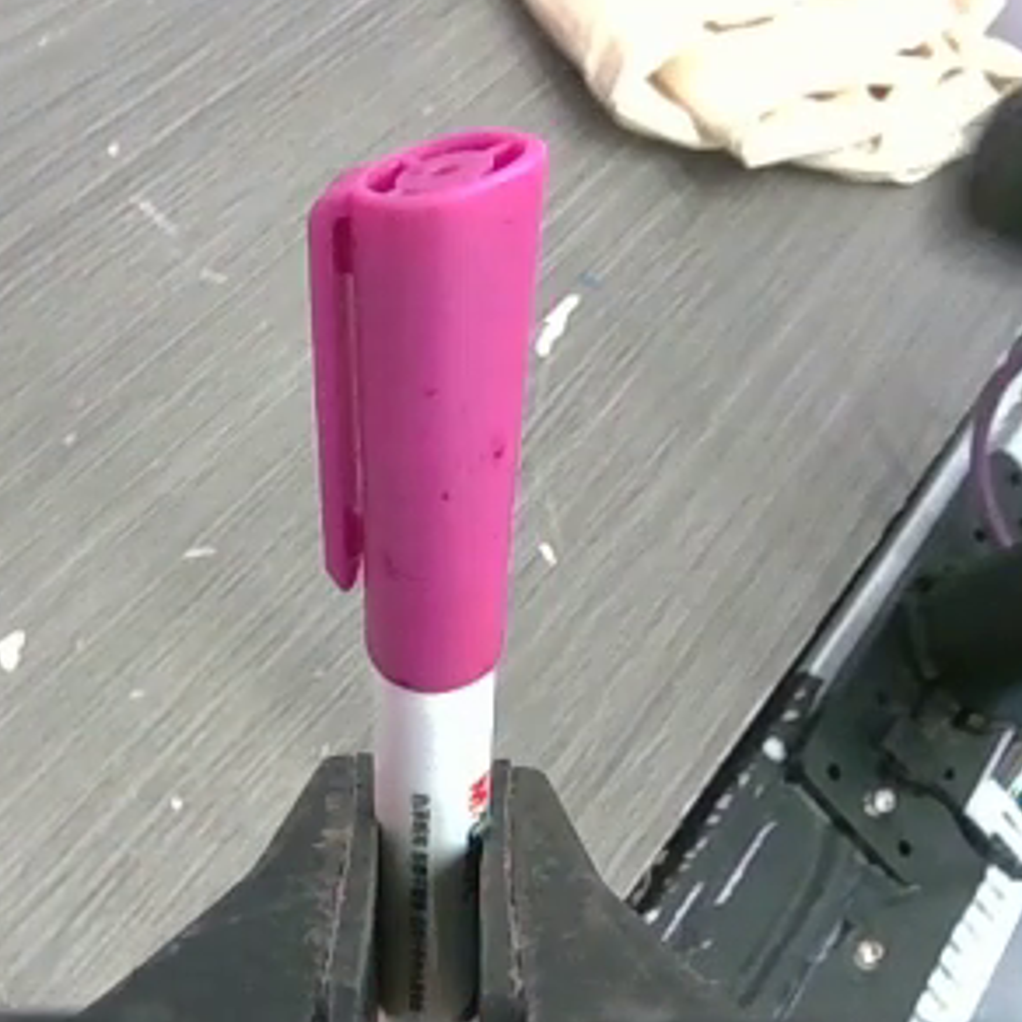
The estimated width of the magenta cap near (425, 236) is 0.6 inches.
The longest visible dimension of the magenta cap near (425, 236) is 1.6 inches.
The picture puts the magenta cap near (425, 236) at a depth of 3.2 inches.
